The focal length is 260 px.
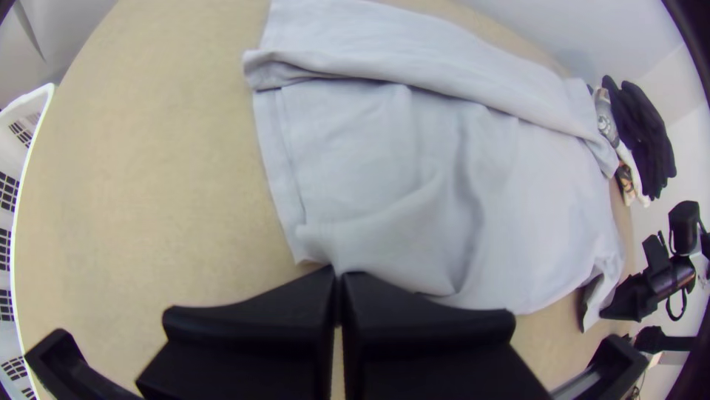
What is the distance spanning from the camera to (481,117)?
217 mm

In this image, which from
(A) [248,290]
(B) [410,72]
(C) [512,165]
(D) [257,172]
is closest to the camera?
(A) [248,290]

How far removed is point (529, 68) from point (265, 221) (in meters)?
0.432

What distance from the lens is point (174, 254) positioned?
15.1 cm

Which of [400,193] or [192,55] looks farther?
[192,55]

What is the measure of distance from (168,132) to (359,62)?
168mm

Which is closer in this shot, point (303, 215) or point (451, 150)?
point (303, 215)

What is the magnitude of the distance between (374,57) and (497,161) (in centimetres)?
15.3

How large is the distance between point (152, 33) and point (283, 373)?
35.1 centimetres

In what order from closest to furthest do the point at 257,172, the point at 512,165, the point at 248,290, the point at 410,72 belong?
the point at 248,290 < the point at 257,172 < the point at 410,72 < the point at 512,165

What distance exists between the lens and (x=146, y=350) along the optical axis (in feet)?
0.416

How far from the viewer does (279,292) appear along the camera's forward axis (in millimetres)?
68

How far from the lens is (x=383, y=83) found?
0.206m

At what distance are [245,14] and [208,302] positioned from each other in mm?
291

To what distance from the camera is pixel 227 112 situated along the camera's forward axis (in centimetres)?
18.4

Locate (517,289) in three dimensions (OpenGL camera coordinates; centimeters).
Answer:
(16.5, -7.7, -18.2)

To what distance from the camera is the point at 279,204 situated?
0.570ft

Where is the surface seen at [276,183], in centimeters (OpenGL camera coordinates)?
(-4.3, 1.5, -17.7)

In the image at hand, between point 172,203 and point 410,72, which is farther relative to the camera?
point 410,72

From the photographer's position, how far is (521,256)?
0.628ft

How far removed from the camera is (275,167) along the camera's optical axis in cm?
18.0

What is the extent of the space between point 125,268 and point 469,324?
0.211m

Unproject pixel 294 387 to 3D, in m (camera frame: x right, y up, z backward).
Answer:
(-0.007, -0.032, -0.036)
